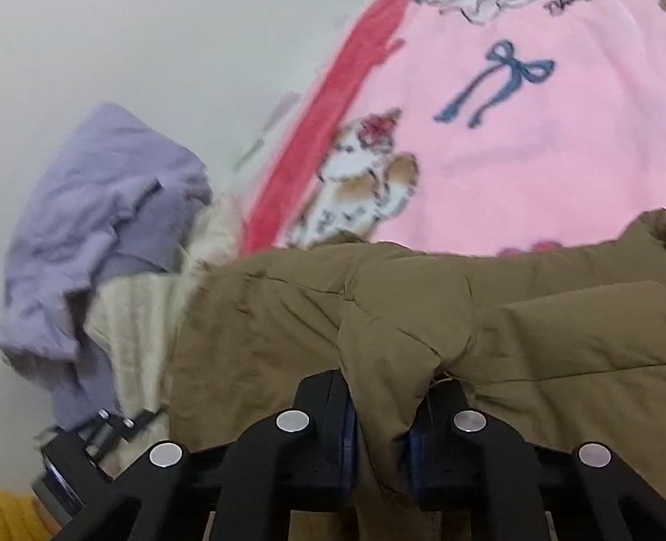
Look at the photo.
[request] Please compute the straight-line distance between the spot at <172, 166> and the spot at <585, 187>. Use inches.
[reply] It's about 25.2in.
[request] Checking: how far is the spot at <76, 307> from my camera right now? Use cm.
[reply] Around 49.8cm.
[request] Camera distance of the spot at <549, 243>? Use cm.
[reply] I'd estimate 34.2cm.
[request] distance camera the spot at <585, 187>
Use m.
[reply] Approximately 0.338m.
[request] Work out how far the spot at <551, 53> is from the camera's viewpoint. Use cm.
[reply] That's 44.5cm.
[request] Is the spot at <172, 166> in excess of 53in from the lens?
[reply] No.
